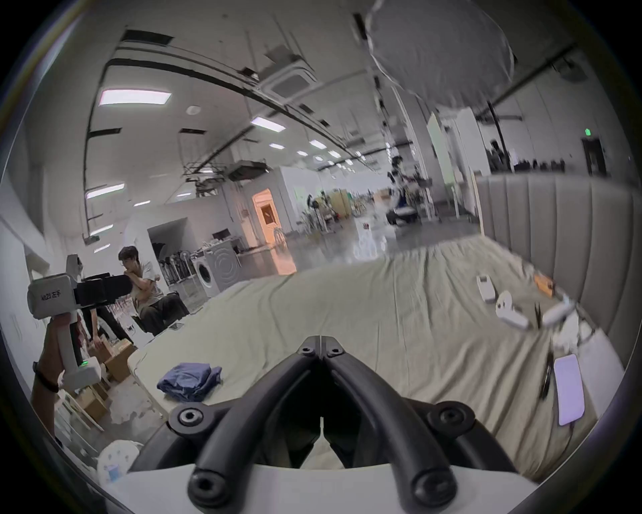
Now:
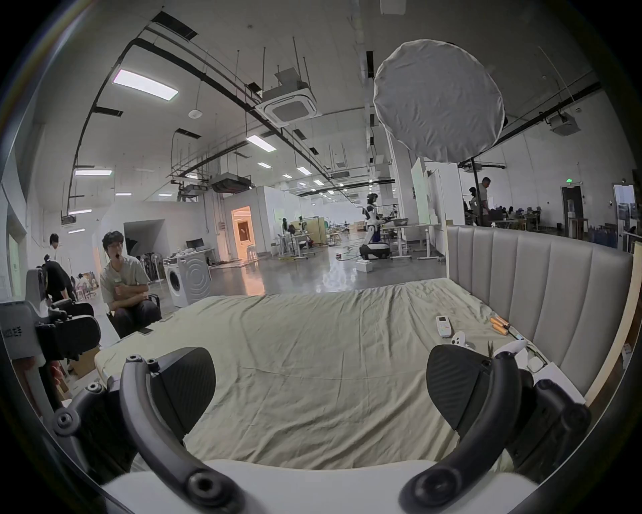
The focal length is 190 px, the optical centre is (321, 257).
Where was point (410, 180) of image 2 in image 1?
[428, 137]
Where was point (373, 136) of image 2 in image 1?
[382, 99]
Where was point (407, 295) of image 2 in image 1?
[442, 257]
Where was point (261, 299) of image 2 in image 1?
[289, 277]
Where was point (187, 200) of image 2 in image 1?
[206, 194]
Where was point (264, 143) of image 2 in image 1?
[271, 124]
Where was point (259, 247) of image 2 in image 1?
[285, 228]
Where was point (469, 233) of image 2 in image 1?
[501, 182]
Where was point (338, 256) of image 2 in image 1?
[366, 226]
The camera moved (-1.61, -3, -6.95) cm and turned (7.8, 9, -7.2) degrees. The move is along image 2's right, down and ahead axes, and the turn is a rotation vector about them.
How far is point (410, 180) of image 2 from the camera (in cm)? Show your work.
Same point in image 1: (428, 137)
Lens distortion: too large to triangulate
Estimated depth ≈ 527.9 cm
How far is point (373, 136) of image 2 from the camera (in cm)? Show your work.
Same point in image 1: (382, 99)
Lens distortion: too large to triangulate
Estimated depth ≈ 634.3 cm
